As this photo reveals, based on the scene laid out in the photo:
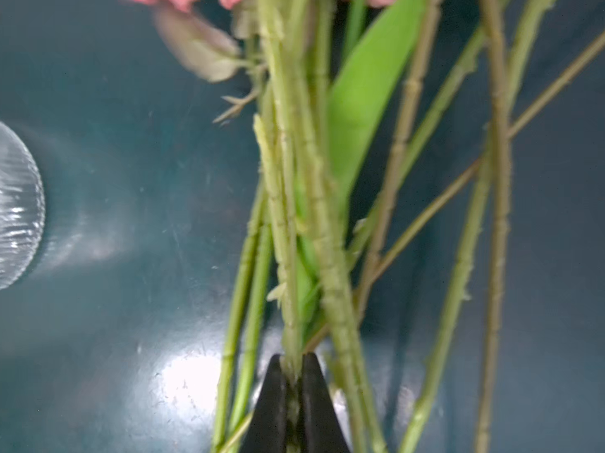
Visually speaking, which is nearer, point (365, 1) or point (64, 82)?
point (365, 1)

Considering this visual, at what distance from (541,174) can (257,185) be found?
116mm

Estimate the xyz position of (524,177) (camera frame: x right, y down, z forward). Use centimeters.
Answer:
(8.9, -1.9, 11.8)

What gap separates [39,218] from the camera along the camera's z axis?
13.2 cm

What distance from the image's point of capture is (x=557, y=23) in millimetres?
113

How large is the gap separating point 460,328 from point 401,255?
0.037 metres

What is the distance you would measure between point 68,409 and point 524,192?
233 millimetres

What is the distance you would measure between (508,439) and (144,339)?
6.50 inches

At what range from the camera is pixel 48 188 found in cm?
13.2

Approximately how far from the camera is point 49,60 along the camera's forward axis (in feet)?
0.421

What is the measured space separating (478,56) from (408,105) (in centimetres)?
3.1

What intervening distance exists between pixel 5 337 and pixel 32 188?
76 millimetres

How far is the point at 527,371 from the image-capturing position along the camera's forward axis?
122 millimetres

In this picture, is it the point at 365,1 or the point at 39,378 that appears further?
the point at 39,378

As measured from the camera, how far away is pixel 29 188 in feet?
0.424

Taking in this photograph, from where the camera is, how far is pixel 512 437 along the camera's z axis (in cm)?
12.4

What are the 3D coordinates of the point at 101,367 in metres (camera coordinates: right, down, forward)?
(-0.101, 0.066, 0.135)

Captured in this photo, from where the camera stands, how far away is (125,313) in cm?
13.3

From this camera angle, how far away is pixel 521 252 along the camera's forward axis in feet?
0.392

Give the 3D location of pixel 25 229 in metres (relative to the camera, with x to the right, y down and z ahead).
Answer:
(-0.138, 0.002, 0.129)
